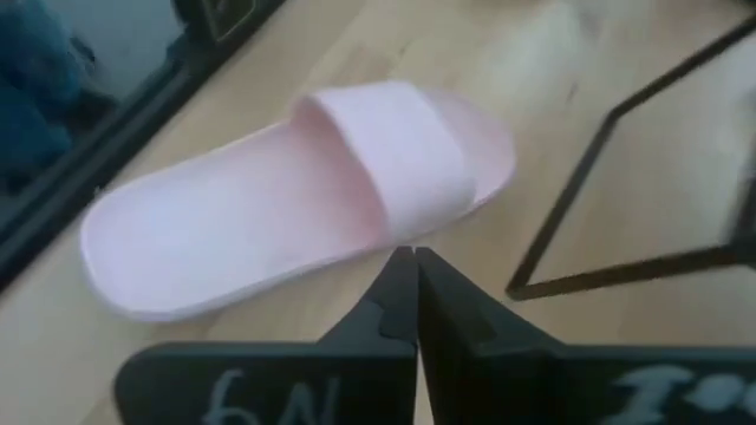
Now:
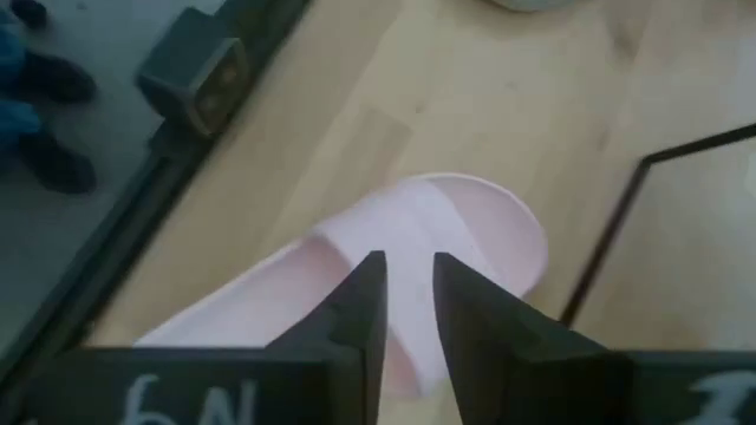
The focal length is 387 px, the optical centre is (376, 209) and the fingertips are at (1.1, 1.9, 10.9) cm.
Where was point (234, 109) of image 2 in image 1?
[248, 33]
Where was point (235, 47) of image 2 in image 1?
out of view
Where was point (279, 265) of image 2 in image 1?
[267, 137]
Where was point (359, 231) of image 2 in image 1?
[353, 104]
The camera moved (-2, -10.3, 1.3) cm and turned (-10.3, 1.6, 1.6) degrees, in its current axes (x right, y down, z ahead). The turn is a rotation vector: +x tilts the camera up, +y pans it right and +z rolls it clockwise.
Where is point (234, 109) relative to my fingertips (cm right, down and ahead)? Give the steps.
Match in image 1: (248, 33)
Lens distortion: small
With the camera's turn undone = (248, 33) rotated by (10.3, -1.6, -1.6) degrees = (215, -58)
Disparity in y = -58 − 109 = -167 px
Pixels from centre = -58 − 209 = -267 px
Depth = (focal length × move down − pixels from centre × move ahead) ÷ disparity = (387 × (-10.3) − (-267) × 1.3) ÷ (-167) = (-3986.1 − (-347.1)) ÷ (-167) = -3639 ÷ (-167) = 21.8 cm
Right of the camera = (x − centre x) × depth ÷ focal length = (234 − 376) × 21.8 ÷ 387 = -8.0 cm
Down from the camera = (y − centre y) × depth ÷ focal length = (109 − 209) × 21.8 ÷ 387 = -5.6 cm
From the fingertips = (right, down, depth) − fingertips = (-8.0, -5.6, 21.8) − (1.1, 1.9, 10.9) = (-9.1, -7.5, 10.9) cm
If I closed now, would that point be between the fingertips? no
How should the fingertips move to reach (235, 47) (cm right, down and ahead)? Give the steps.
Match in image 1: out of view, so can't triangulate
Depth by eye ≈ 17.2 cm
Right of the camera = (x − centre x) × depth ÷ focal length = (235 − 376) × 17.2 ÷ 387 = -6.3 cm
Down from the camera = (y − centre y) × depth ÷ focal length = (47 − 209) × 17.2 ÷ 387 = -7.2 cm
From the fingertips = (right, down, depth) − fingertips = (-6.3, -7.2, 17.2) − (1.1, 1.9, 10.9) = (-7.4, -9.1, 6.3) cm
If I closed now, would that point be between the fingertips? no
